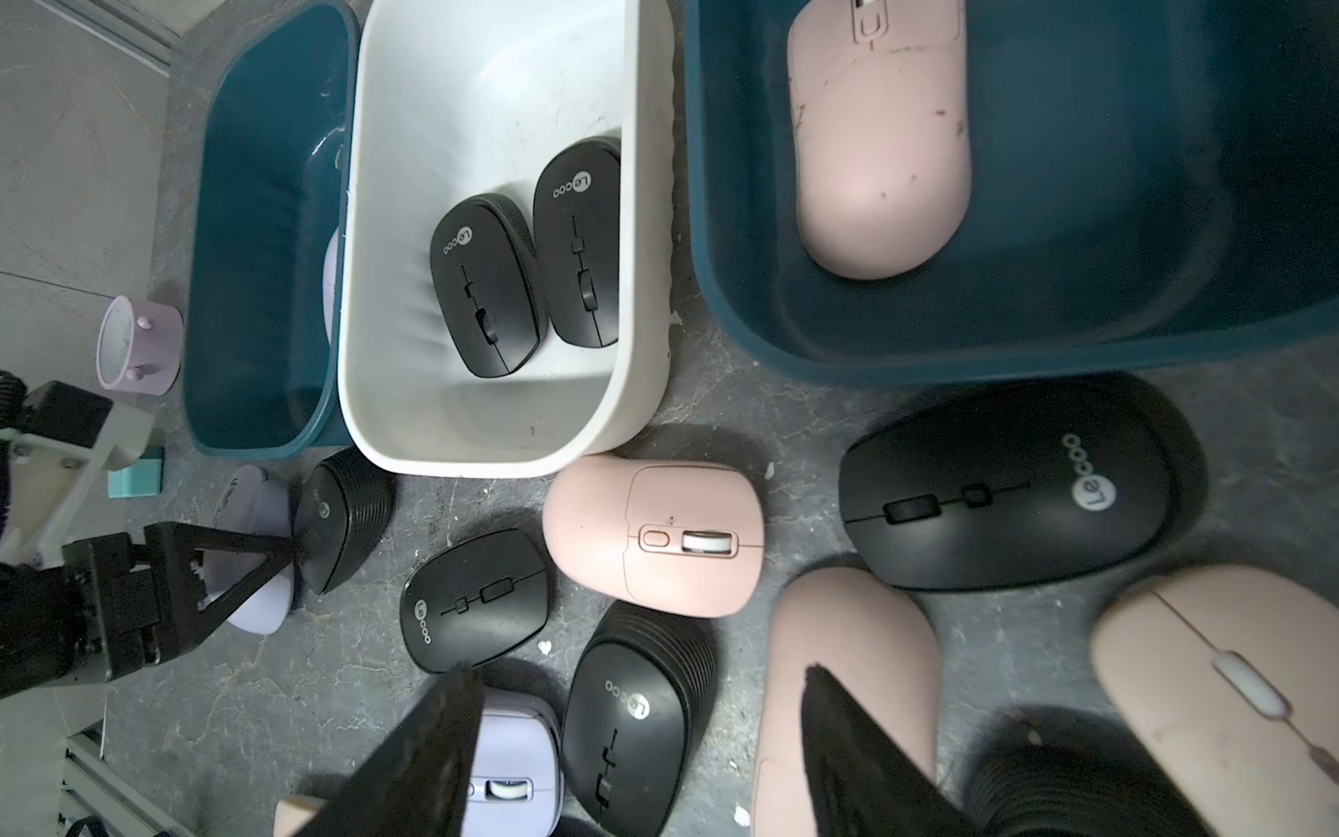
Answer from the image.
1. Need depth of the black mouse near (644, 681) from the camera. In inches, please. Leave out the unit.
7.4
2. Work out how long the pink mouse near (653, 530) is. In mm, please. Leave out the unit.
98
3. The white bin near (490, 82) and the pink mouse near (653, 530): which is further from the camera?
white bin
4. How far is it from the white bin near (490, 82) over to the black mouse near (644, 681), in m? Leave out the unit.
0.314
